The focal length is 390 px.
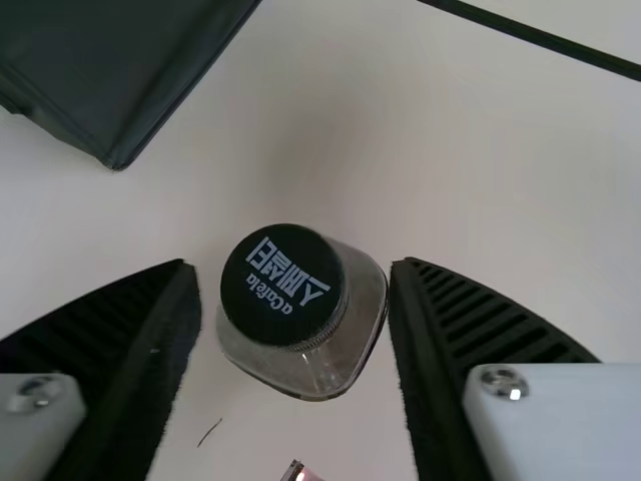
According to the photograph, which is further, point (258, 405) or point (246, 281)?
point (258, 405)

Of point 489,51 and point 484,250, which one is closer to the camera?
point 484,250

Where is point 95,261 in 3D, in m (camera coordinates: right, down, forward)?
(-0.172, 0.020, 0.296)

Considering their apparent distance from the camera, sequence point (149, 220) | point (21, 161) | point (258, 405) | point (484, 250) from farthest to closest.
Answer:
point (21, 161) → point (149, 220) → point (484, 250) → point (258, 405)

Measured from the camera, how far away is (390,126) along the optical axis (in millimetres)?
316

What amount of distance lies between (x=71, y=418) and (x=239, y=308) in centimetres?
5.6

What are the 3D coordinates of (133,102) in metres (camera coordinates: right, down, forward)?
(-0.148, -0.105, 0.308)

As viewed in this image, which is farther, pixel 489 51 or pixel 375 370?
pixel 489 51

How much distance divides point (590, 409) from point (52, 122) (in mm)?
352

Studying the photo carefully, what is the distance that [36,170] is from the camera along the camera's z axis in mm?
324

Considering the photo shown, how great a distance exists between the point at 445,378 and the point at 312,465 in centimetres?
20.7

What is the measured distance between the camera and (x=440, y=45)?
33.7 cm

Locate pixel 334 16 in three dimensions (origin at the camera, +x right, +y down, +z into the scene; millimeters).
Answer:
(12, -199, 355)

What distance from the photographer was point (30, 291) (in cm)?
29.2

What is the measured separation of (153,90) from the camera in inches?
12.49

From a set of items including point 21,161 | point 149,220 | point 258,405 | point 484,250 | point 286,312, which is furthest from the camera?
point 21,161

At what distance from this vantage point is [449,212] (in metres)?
0.291

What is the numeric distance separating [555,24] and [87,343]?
415 mm

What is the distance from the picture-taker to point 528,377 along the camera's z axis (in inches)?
2.67

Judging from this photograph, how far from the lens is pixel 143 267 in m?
0.292

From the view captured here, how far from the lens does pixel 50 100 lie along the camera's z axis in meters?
0.259

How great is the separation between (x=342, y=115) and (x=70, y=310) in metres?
0.269

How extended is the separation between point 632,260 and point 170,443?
0.340 meters
